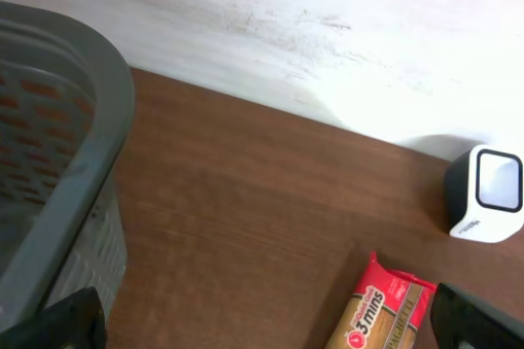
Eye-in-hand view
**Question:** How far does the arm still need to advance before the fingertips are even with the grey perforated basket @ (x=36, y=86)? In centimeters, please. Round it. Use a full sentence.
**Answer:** In the gripper's forward direction, the gap from the tips to the grey perforated basket @ (x=36, y=86) measures 17cm.

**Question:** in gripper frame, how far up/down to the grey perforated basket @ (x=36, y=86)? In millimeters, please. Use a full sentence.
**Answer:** The up/down offset of the grey perforated basket @ (x=36, y=86) from the tool axis, in the end effector's frame, is 33mm up.

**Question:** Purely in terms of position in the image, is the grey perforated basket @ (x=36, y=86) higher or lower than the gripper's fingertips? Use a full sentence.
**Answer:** The grey perforated basket @ (x=36, y=86) is higher in the image.

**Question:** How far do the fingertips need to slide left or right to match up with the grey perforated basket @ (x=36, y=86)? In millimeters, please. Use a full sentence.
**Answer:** The sideways correction needed to align the end effector with the grey perforated basket @ (x=36, y=86) is 162mm to the left.

